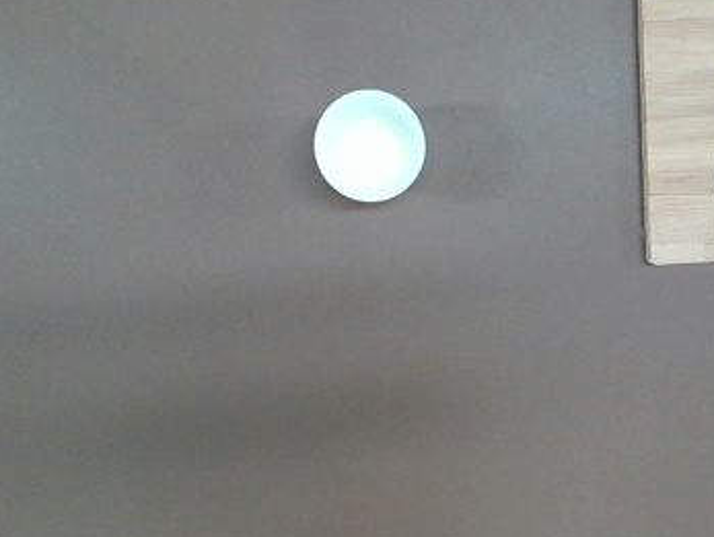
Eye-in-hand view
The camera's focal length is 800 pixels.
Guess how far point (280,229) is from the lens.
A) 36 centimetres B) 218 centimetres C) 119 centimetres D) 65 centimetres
D) 65 centimetres
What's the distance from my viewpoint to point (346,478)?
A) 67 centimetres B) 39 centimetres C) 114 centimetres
A) 67 centimetres
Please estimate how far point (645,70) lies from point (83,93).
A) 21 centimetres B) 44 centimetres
B) 44 centimetres
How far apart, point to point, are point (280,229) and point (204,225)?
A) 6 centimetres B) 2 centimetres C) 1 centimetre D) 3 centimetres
A) 6 centimetres
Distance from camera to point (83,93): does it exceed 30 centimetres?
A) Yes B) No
A) Yes
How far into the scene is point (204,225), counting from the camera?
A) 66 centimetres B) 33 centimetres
A) 66 centimetres
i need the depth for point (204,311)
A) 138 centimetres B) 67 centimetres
B) 67 centimetres
